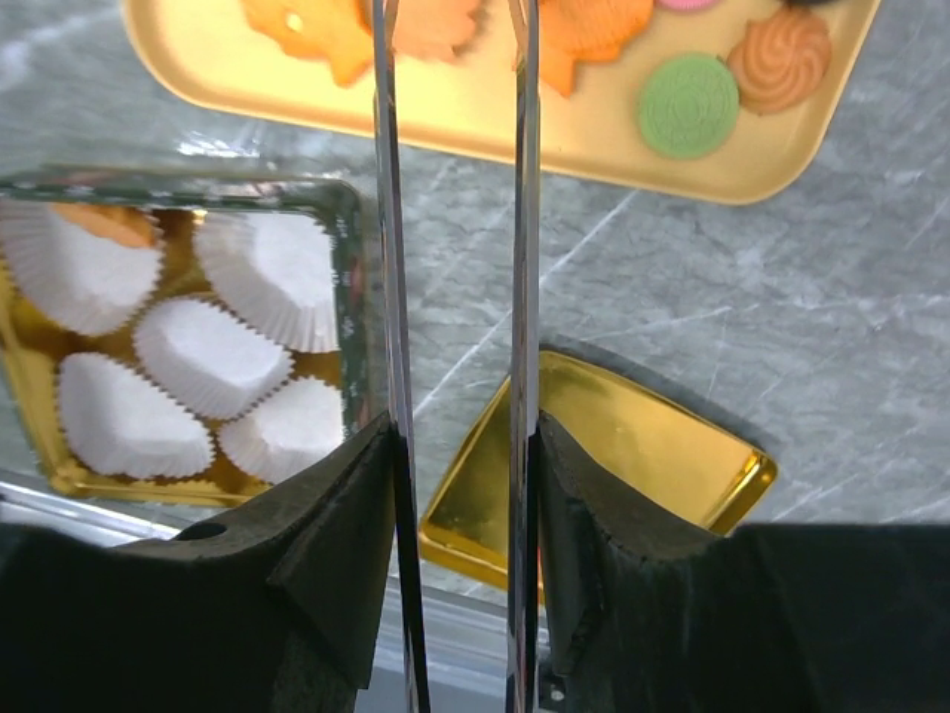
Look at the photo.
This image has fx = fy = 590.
In this image, the closer of the gold tin near [701, 471] and the orange tray near [199, 48] to the gripper's fingertips is the orange tray.
the depth move for the gold tin near [701, 471] to reach the orange cookie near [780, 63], relative to the camera, is closer
For horizontal centring in the image, the orange cookie has to move to the left.
Vertical direction in the photo, the orange cookie to the gold tin near [701, 471]: down.
